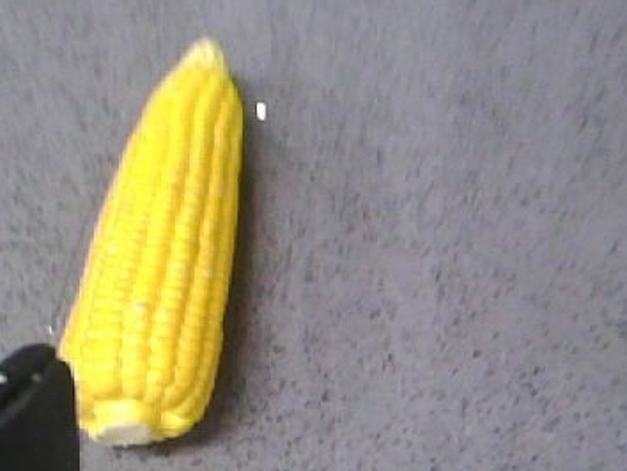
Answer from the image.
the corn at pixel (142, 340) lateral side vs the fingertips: left
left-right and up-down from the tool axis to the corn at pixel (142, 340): left: 6.4 cm, then down: 7.2 cm
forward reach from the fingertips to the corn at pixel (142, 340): 12.9 cm
